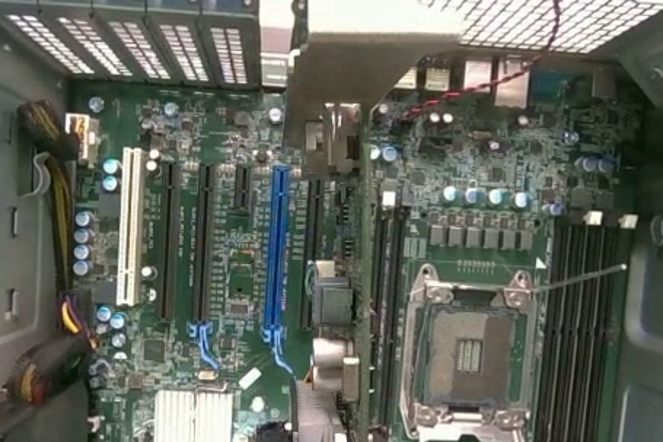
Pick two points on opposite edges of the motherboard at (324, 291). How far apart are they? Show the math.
True size ≈ 31.5 cm
Opposite edges: (76, 291), (622, 291)
Apparent size = 622 − 76 = 546 px
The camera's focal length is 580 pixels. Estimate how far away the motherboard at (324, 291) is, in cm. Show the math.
Depth = focal length × true size ÷ apparent size = 580 × 31.5 ÷ 546 = 33.5 cm
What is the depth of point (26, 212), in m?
0.281
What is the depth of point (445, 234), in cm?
32.8
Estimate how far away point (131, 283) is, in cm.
31.5
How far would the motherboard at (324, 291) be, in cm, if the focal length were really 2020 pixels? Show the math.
Depth = focal length × true size ÷ apparent size = 2020 × 31.5 ÷ 546 = 116.5 cm
